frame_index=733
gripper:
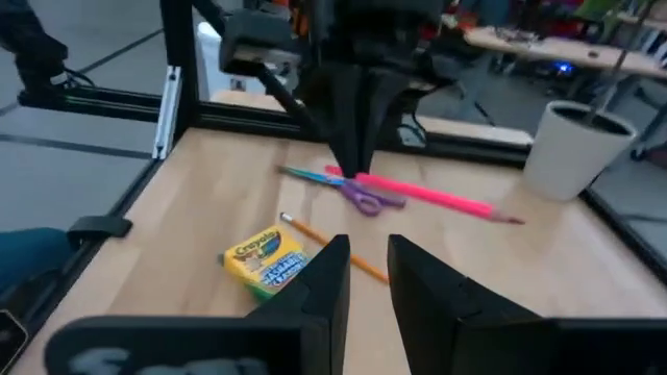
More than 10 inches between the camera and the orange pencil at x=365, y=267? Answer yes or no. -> Yes
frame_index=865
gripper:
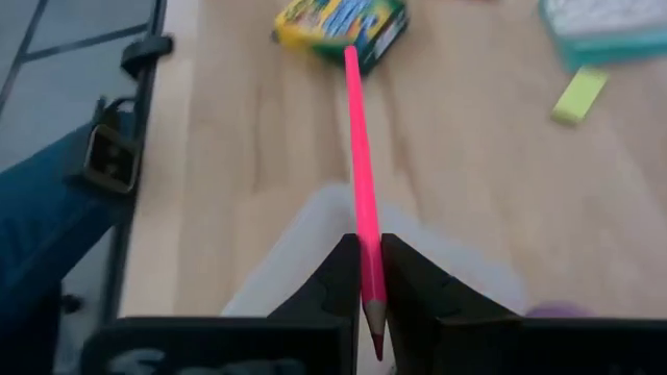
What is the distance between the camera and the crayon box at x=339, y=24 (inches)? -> ~11.2 inches
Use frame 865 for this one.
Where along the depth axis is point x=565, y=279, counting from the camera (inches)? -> ~7.8 inches
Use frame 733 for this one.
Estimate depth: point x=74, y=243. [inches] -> ~14.9 inches
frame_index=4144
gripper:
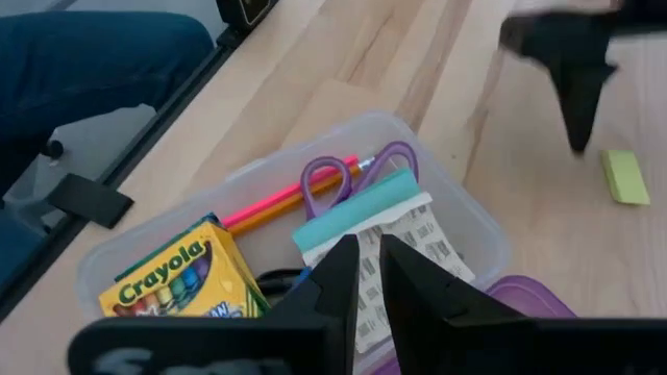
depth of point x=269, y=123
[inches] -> ~10.7 inches
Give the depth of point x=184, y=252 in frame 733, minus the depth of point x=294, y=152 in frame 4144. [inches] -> 4.9 inches
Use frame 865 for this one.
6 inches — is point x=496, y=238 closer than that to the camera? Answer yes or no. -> No
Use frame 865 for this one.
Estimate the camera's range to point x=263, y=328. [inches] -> ~1.4 inches
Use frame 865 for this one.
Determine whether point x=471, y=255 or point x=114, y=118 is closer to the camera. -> Point x=471, y=255
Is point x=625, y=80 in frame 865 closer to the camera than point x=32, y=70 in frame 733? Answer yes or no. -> Yes
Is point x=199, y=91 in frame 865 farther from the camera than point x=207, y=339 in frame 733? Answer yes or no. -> Yes
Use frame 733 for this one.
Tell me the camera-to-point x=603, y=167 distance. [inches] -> ~21.4 inches
